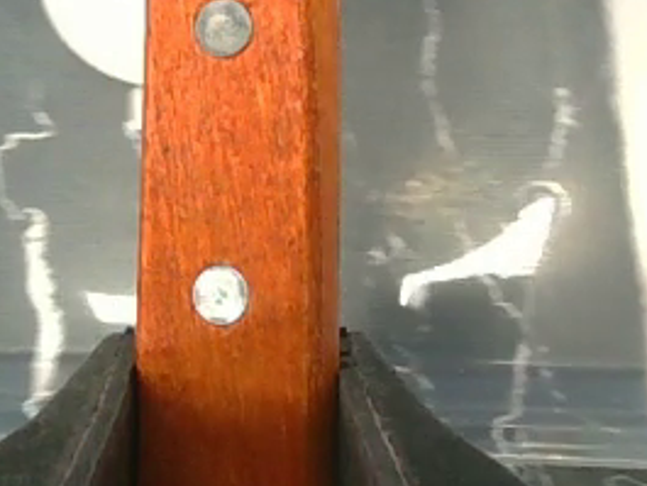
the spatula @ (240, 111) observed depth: 121 mm.
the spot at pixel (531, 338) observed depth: 256 mm.
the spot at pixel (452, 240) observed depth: 258 mm.
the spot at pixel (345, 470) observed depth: 109 mm.
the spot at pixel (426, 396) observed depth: 257 mm.
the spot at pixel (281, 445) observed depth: 119 mm.
